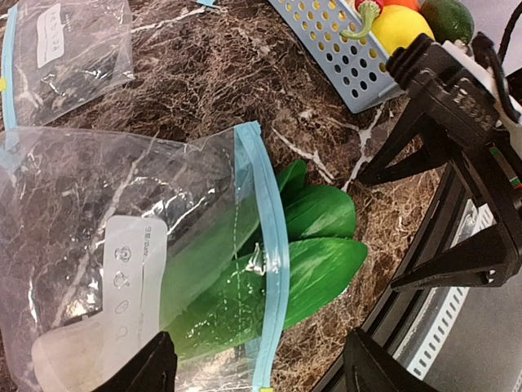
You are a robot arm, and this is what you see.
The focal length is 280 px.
- TCP-closest the zipper seen at x=247, y=135 or the basket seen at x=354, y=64: the zipper
- forward distance from the fingertips along the approach axis to the red pepper seen at x=369, y=11: 16 cm
- left or right from the jaws to the red pepper seen at x=369, y=11: right
